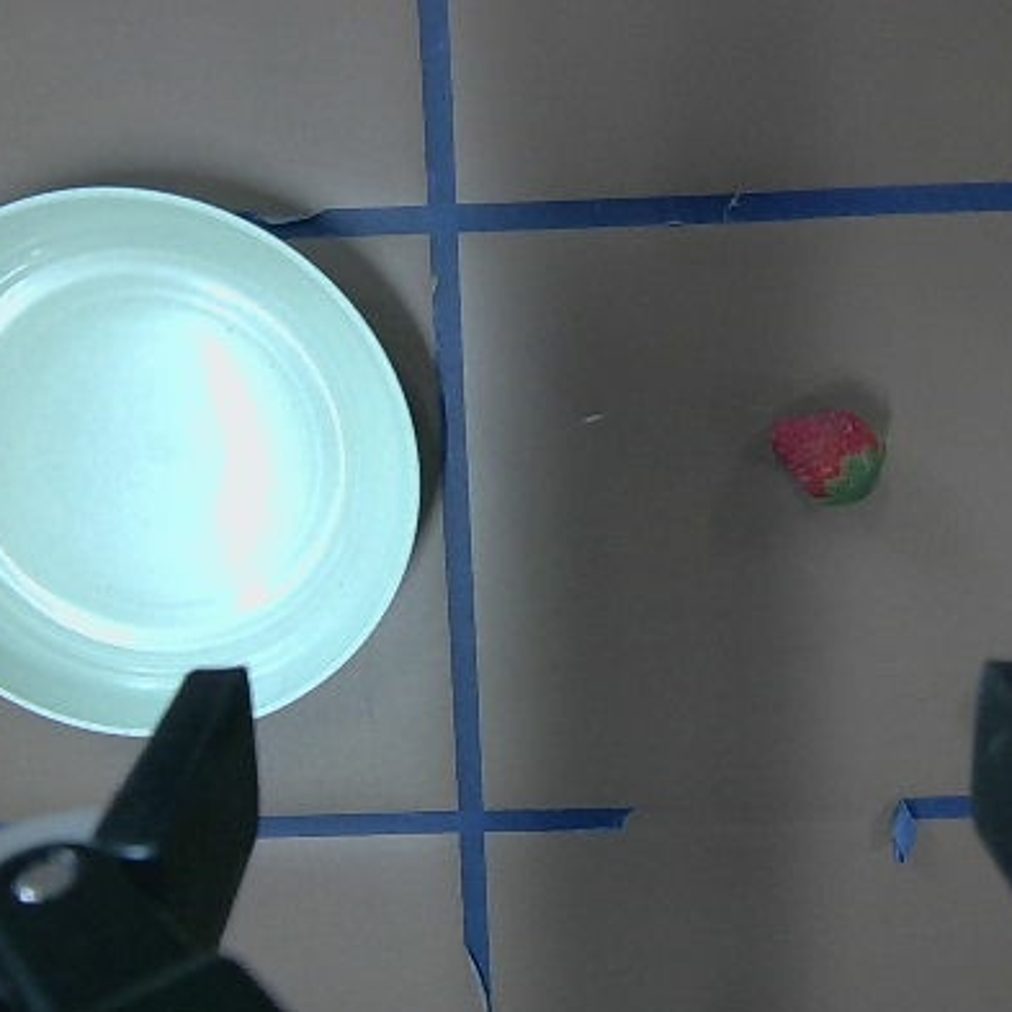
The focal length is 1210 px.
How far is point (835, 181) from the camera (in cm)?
40.6
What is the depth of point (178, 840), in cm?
11.4
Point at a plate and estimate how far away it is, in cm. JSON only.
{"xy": [135, 459], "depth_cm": 43.1}
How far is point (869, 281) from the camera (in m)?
0.41
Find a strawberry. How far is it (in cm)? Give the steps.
Position in the image: (827, 449)
Opposite edges: (797, 417), (870, 490)
Span in the image = sqrt((870 - 797)**2 + (490 - 417)**2) = 103 px
Actual span ~ 3.5 cm
Distance = focal length * actual span / span in the image = 1210 * 3.5 / 103 = 41.1 cm
